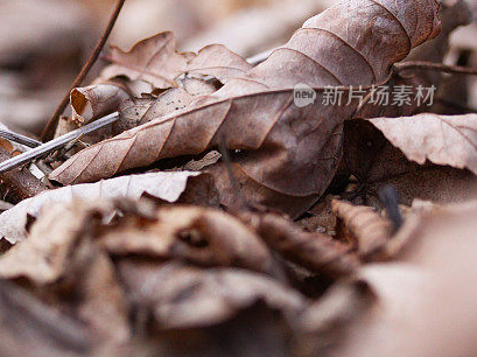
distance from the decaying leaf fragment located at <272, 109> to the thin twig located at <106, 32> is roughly 4.6cm
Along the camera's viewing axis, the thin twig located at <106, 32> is 27.7cm out.
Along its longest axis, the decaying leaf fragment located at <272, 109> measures 8.3cm.
